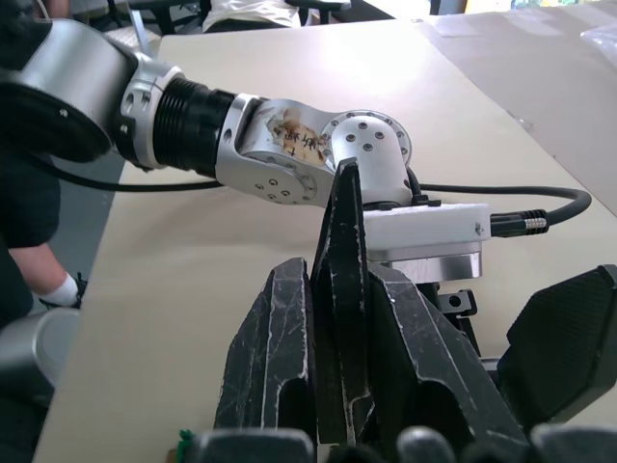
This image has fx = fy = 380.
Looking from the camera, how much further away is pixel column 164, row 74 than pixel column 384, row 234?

83 mm

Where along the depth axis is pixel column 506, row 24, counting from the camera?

605 mm

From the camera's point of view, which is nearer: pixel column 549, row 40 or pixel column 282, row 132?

pixel column 282, row 132

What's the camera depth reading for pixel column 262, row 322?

67 mm

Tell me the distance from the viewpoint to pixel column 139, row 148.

236 mm

